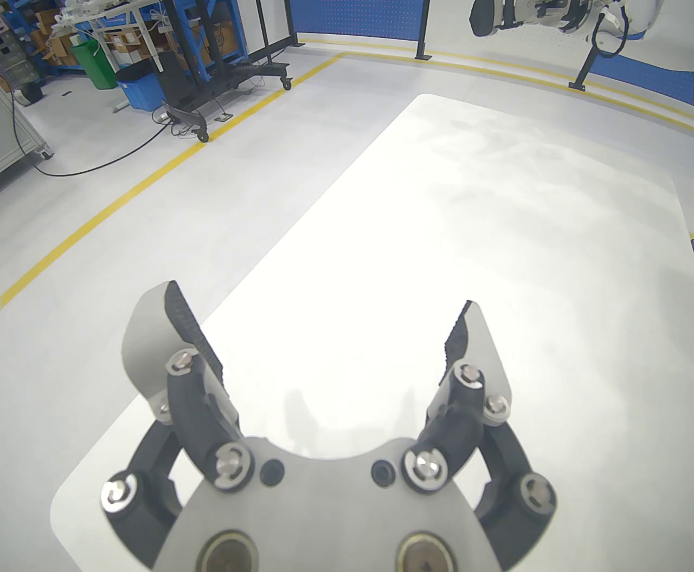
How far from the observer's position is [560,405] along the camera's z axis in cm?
25.4

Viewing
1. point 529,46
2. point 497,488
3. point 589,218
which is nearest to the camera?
point 497,488

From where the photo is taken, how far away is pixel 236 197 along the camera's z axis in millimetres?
1440

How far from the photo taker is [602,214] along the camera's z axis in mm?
411

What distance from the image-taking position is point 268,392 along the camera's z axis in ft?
0.883

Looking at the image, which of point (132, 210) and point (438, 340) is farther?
point (132, 210)

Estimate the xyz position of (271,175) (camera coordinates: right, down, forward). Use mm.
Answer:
(-358, -690, 1532)

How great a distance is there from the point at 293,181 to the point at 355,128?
0.711 metres

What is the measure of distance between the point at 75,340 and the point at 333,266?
1.265 m

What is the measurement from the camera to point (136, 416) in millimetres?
257

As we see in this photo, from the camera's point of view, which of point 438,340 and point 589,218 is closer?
point 438,340

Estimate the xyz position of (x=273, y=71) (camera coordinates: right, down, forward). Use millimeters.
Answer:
(-502, -1903, 2162)

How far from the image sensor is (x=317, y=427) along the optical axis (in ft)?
0.819

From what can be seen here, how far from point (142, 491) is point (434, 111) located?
773 millimetres

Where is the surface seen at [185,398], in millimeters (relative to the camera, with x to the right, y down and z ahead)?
(-41, 30, 71)

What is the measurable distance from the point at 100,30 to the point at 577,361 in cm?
393.1

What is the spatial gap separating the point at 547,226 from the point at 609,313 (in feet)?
0.514

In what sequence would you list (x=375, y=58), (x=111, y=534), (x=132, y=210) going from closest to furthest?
1. (x=111, y=534)
2. (x=132, y=210)
3. (x=375, y=58)

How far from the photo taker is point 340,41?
2.785 meters

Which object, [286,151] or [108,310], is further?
[286,151]

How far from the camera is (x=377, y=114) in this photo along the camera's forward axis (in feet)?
6.167

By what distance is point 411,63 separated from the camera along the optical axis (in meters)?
2.457

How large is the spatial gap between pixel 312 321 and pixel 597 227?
0.484 meters
